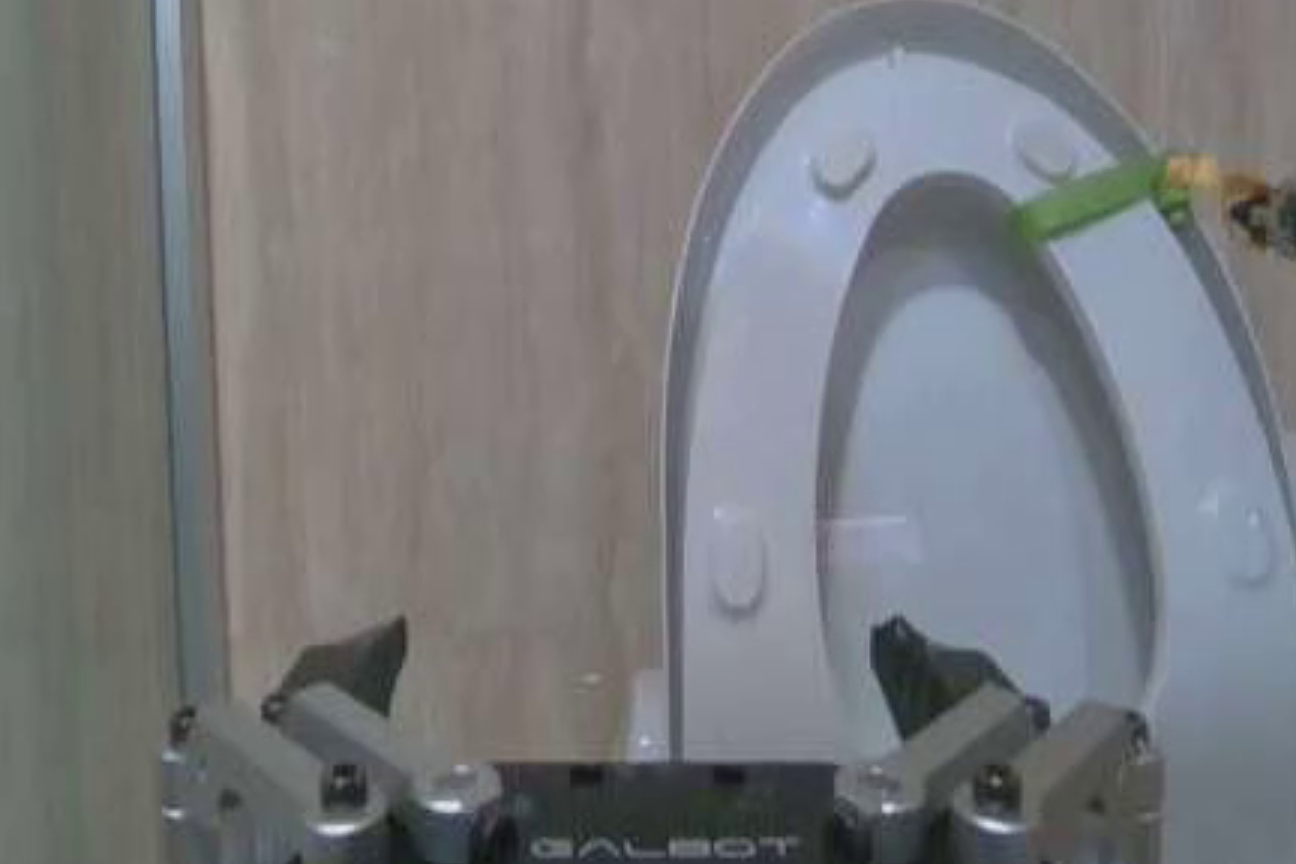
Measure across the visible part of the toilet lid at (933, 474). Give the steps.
Real size ≈ 37.5 cm
Opposite edges: (664, 474), (1282, 474)
Size in the image = 1282 − 664 = 618 px
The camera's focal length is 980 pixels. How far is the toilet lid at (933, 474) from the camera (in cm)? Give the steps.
Depth = focal length × real size ÷ size in the image = 980 × 37.5 ÷ 618 = 59.5 cm
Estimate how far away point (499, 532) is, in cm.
94.3
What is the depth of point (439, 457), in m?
0.945
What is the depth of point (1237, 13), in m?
0.935
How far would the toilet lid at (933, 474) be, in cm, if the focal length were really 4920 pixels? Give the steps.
Depth = focal length × real size ÷ size in the image = 4920 × 37.5 ÷ 618 = 298.5 cm
